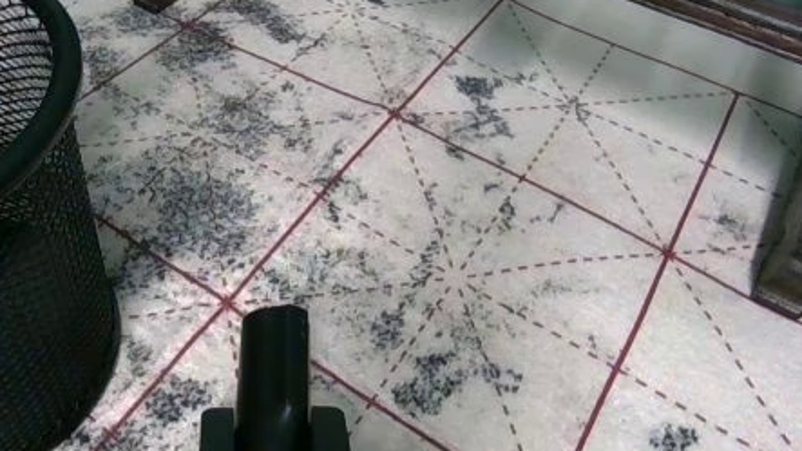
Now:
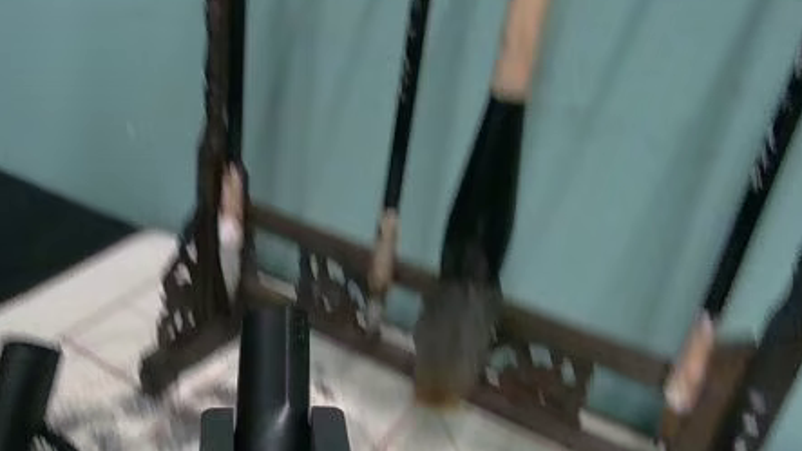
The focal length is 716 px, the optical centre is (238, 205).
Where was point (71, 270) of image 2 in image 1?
out of view
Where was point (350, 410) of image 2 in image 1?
[406, 19]
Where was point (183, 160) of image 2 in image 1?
out of view
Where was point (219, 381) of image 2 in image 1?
out of view
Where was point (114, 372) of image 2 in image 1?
out of view
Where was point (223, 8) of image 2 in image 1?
out of view
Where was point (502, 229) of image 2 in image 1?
out of view
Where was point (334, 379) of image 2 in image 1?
out of view
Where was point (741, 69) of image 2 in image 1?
out of view
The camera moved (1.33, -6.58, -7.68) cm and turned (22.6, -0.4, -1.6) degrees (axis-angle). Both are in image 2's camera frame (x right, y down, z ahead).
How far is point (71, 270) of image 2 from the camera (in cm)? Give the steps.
Same point in image 1: out of view, so can't triangulate
Estimated depth ≈ 50.8 cm
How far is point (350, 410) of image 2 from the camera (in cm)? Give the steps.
Same point in image 1: (406, 19)
Lens distortion: small
Without the rotation = (406, 19) rotated by (-22.6, 0.4, 1.6) degrees = (409, 311)
Parallax in y = 311 - 410 = -99 px
Pixels from centre = 311 - 205 = 106 px
Depth = (focal length × move down - pixels from centre × move ahead) / parallax = (716 × (-6.58) - 106 × (-7.68)) / (-99) = (-4711.28 - (-814.08)) / (-99) = -3897.2 / (-99) = 39.4 cm
